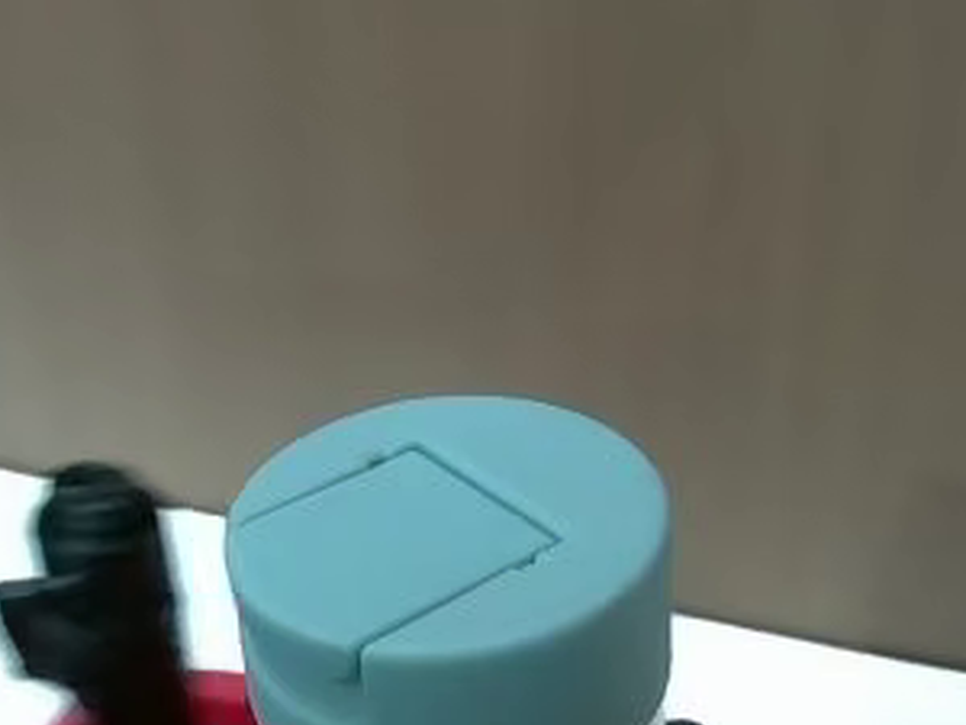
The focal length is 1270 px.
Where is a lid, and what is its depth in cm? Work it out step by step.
Location: (445, 562)
Endpoints: (236, 602), (668, 602)
Apparent size = 668 - 236 = 432 px
Real size ≈ 4.1 cm
Distance from the camera = focal length × real size / apparent size = 1270 × 4.1 / 432 = 12.1 cm
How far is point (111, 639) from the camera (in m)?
0.347
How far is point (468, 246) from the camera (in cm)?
50.2
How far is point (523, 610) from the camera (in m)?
0.113
